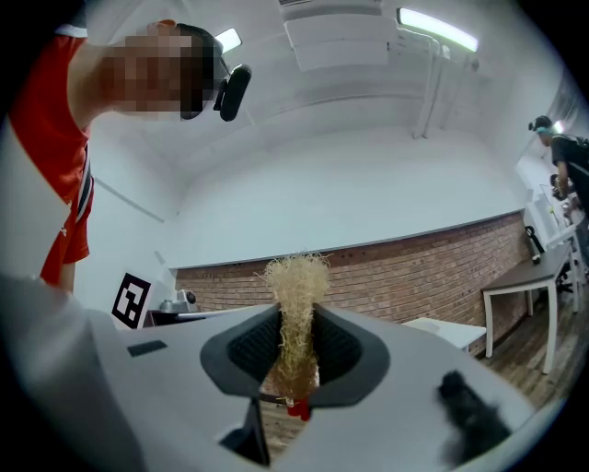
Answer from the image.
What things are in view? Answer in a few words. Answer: Gripper, tan fibrous object, people, tables, black-and-white marker, ceiling lights
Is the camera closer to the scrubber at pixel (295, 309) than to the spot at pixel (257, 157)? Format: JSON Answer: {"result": true}
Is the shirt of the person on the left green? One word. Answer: Red
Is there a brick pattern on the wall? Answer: Yes, along its lower part
